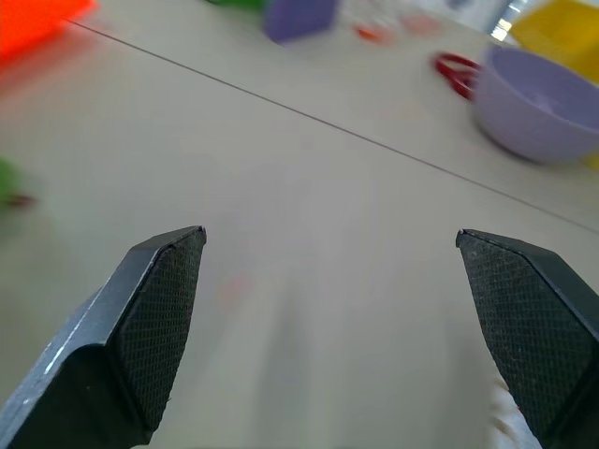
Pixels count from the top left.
camera range gap point (392, 157) over point (558, 407) ... 23.1 cm
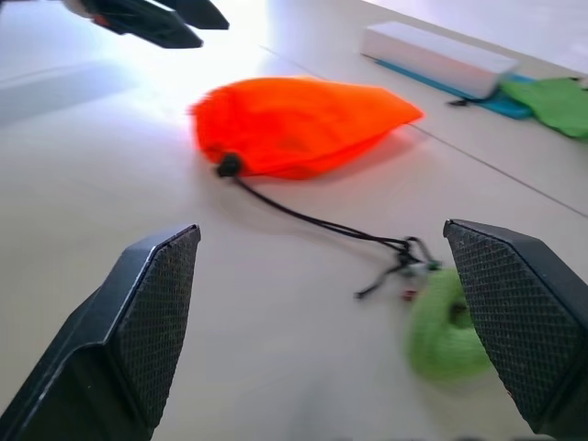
camera range gap point (128, 105) over point (528, 253) ... 26.3 cm
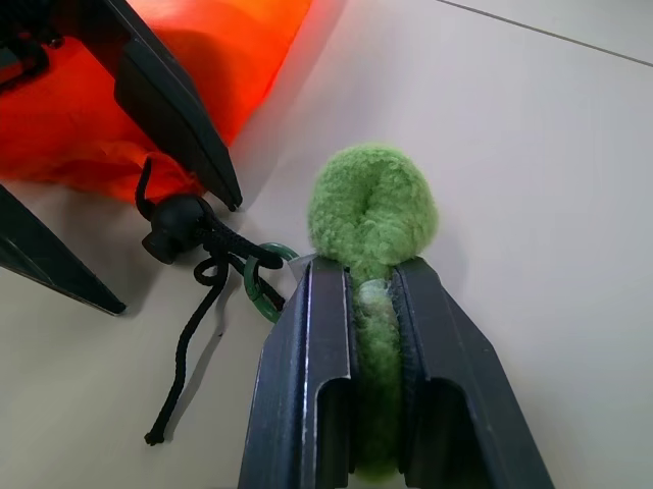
camera range gap point (622, 58) over point (29, 221) ... 8.9 cm
